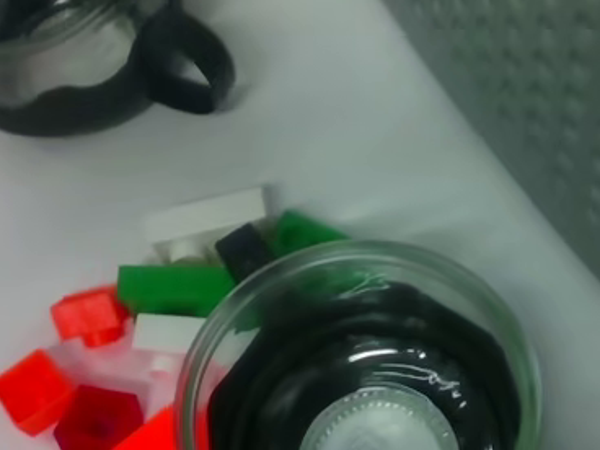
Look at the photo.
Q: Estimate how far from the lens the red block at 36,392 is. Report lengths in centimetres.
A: 24.9 centimetres.
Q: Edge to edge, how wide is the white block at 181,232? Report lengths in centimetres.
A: Best guess: 1.2 centimetres.
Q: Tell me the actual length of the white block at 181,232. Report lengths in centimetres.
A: It comes to about 3.2 centimetres.
